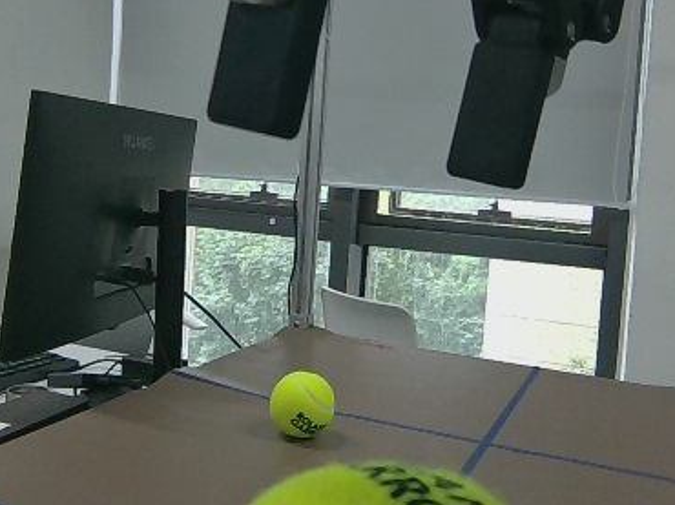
The spot at pixel [48, 161] and the spot at pixel [154, 208] differ in depth, and the closer of them is the spot at pixel [48, 161].
In this image, the depth of the spot at pixel [612, 496] is roughly 81.1 centimetres.
Of the spot at pixel [159, 263] and the spot at pixel [451, 489], the one in front from the camera's view is the spot at pixel [451, 489].
The camera sees the spot at pixel [181, 252] at a depth of 118.8 centimetres.
